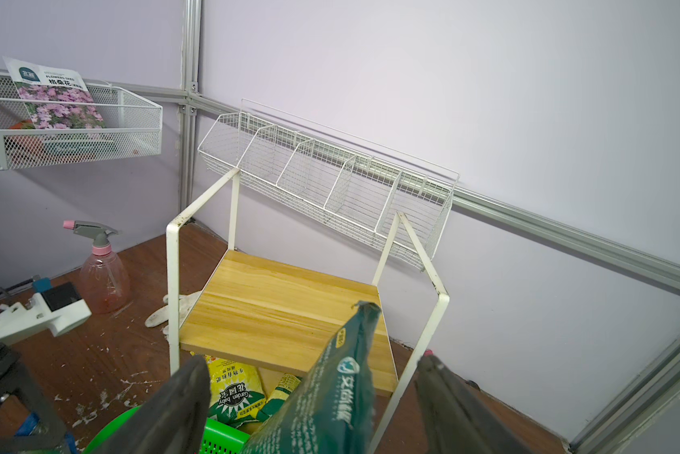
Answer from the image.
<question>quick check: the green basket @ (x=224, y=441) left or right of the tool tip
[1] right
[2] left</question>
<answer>2</answer>
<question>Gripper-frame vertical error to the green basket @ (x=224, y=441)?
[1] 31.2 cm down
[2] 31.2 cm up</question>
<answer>1</answer>
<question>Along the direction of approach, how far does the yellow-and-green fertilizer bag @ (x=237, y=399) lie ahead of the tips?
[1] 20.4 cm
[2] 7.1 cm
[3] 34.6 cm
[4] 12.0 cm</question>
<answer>1</answer>
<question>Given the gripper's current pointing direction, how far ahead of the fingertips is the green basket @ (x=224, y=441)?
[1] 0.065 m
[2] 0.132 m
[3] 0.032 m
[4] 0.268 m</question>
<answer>2</answer>
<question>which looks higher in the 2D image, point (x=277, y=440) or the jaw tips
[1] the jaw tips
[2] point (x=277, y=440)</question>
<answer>1</answer>
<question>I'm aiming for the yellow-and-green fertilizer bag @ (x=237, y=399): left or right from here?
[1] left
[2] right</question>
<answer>1</answer>
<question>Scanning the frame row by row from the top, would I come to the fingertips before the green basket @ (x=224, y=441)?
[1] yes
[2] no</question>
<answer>1</answer>
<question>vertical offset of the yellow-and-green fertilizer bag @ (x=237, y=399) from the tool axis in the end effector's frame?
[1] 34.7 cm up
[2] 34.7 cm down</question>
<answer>2</answer>
